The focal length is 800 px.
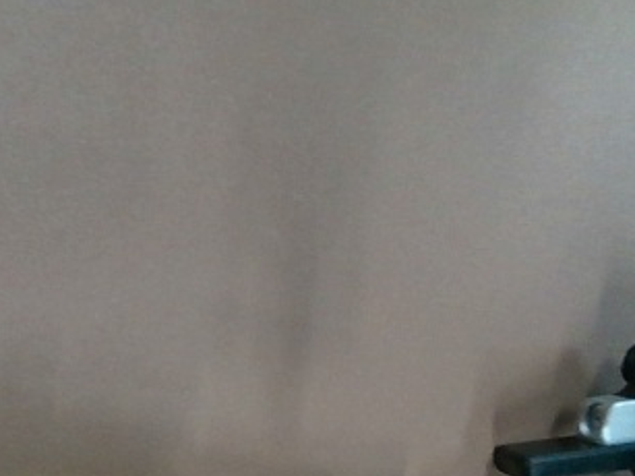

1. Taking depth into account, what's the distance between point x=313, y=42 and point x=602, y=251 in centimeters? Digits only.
12.3
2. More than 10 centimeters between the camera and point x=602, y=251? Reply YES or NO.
YES
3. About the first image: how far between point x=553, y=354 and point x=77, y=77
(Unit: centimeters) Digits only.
16.9
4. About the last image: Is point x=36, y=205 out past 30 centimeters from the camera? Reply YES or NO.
NO
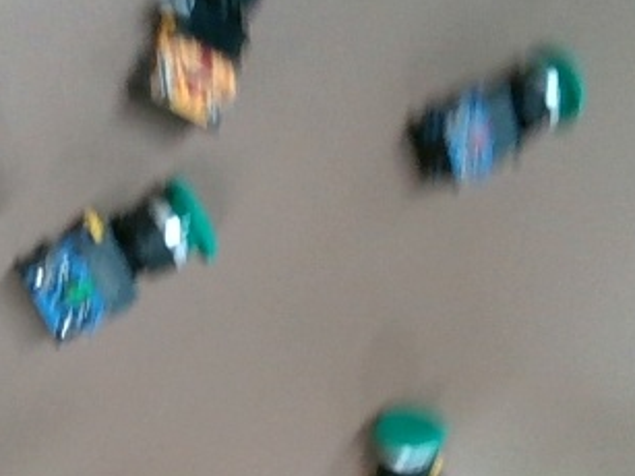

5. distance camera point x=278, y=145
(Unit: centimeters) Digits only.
37.0
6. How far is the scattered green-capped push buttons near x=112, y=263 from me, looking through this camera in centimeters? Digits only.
31.2
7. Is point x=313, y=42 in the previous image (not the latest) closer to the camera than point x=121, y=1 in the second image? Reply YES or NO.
YES
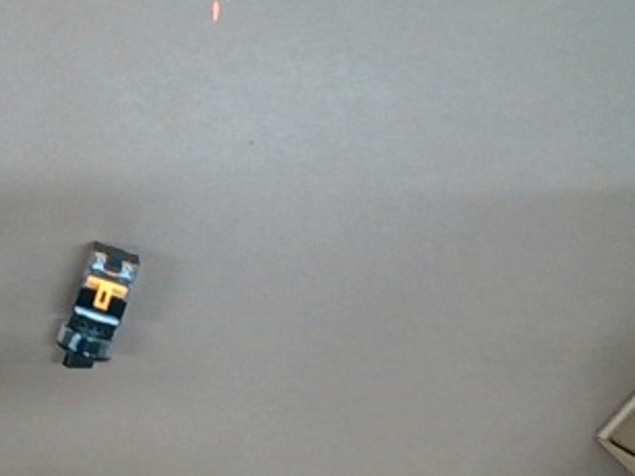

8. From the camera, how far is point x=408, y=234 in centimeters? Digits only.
53.4
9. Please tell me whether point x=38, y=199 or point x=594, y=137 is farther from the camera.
point x=594, y=137
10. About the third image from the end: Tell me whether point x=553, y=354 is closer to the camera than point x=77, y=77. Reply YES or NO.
NO
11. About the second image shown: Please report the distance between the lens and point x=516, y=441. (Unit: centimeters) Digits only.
50.4
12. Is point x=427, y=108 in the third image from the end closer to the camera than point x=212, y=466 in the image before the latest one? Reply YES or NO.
YES
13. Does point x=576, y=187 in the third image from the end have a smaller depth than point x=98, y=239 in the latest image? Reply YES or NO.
YES
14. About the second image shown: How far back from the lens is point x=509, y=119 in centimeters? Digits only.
39.9
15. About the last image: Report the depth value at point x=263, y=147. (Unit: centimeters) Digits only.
50.5
